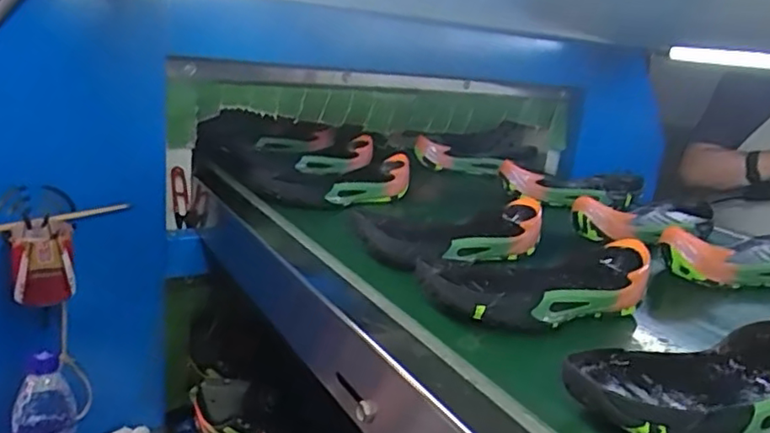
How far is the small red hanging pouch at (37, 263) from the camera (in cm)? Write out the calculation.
Edges: (41, 219), (41, 307)
Physical span ≈ 10.7 cm
Span in the image = 307 - 219 = 88 px
Focal length ≈ 610 px
Distance = focal length · physical span / span in the image = 610 · 10.7 / 88 = 74.2 cm
